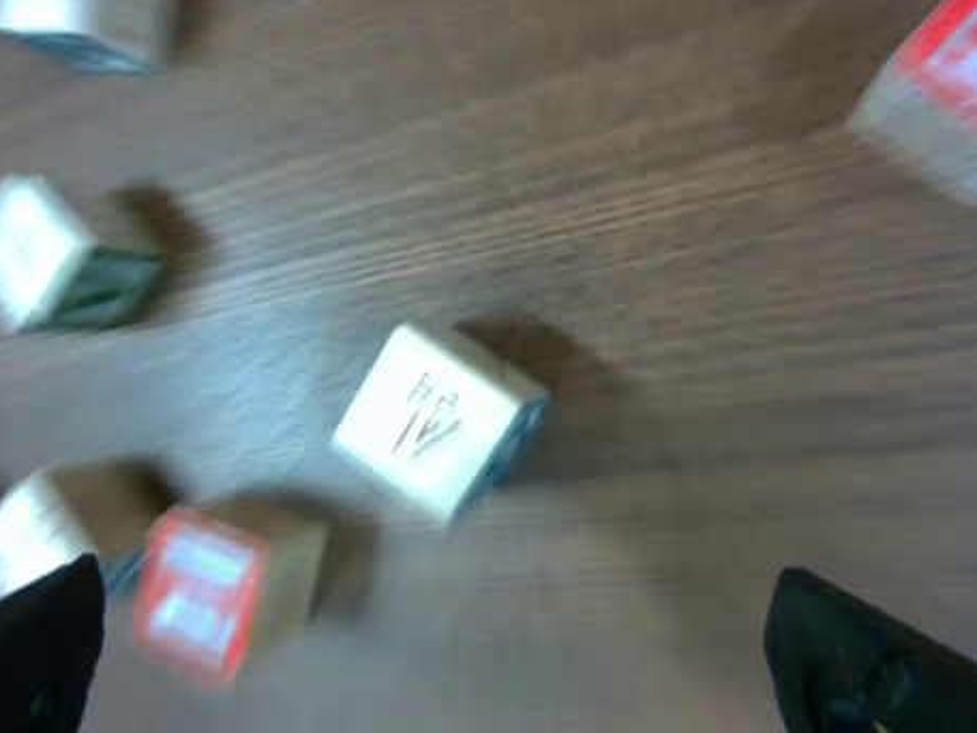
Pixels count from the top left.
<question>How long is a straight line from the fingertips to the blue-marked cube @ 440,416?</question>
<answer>About 4.7 cm</answer>
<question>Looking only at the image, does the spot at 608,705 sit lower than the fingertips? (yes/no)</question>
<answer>Yes</answer>
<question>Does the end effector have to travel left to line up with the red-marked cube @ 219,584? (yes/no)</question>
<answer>Yes</answer>
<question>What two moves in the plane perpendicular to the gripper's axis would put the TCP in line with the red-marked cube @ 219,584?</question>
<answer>4.8 cm to the left, then 4.2 cm down</answer>
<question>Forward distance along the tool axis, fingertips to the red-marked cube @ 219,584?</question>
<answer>About 4.7 cm</answer>
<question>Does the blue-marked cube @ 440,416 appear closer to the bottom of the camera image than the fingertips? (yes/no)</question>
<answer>No</answer>
